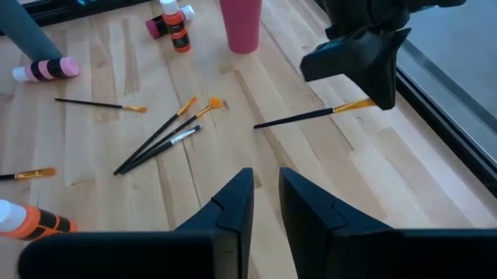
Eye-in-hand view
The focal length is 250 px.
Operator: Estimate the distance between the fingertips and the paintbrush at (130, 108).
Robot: approximately 381 mm
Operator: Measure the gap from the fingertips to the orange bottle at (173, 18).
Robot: approximately 417 mm
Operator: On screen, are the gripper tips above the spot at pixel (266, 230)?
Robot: yes
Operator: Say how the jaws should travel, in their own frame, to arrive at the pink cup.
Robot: left: 22 mm / up: 67 mm / forward: 390 mm
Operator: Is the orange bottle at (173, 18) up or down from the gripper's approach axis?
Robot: up
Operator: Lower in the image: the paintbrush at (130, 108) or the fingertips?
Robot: the fingertips
